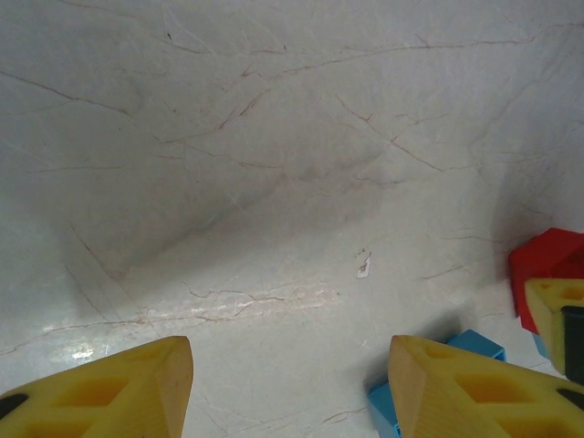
Relative to the jaws, the side-to-side position of the blue hollow-bottomed plastic brick at 380,401 is 1.6 in to the right.
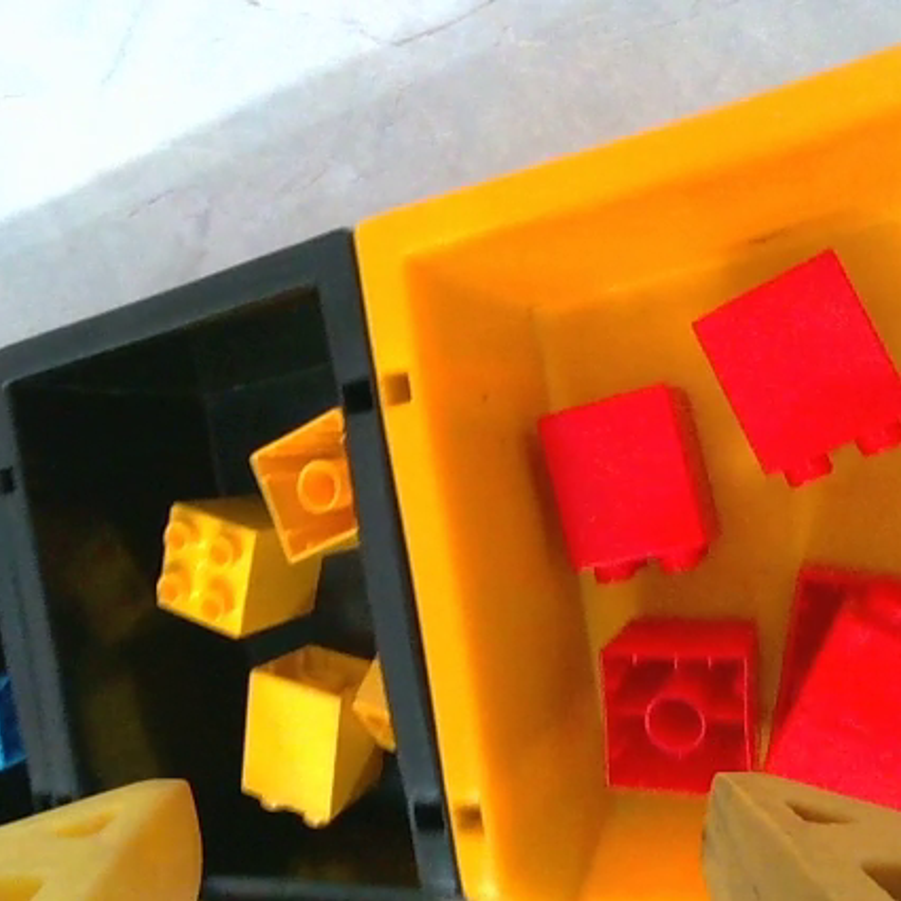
Relative to the jaws, the side-to-side position of the red lego at 813,385 is 3.1 in to the right.
